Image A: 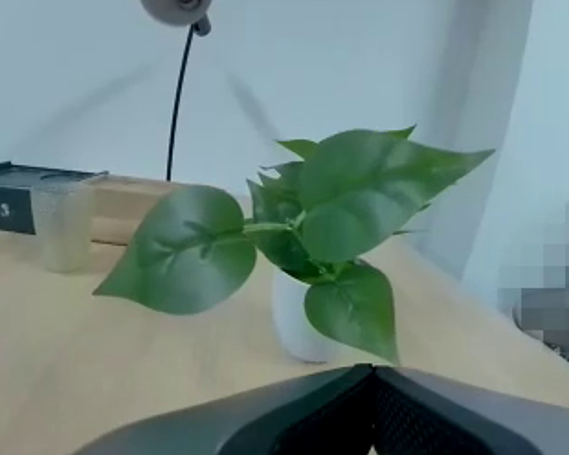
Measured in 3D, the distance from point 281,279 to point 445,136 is 37.9 inches.
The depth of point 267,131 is 33.6 inches.
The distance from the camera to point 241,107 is 32.6 inches.
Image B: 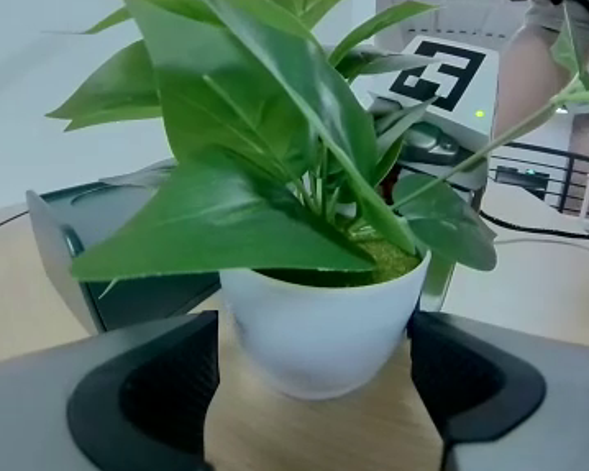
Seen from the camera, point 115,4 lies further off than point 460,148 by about 9.0 inches.
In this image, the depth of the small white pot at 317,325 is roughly 3.6 inches.
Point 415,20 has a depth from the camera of 119.1 inches.
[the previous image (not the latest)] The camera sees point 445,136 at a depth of 34.8 inches.
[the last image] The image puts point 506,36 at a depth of 96.6 inches.
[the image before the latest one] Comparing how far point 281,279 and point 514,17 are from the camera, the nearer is point 281,279.
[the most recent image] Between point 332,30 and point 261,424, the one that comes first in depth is point 261,424.
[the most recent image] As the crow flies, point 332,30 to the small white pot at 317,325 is 54.5 inches.
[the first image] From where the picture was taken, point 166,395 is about 7.3 inches away.
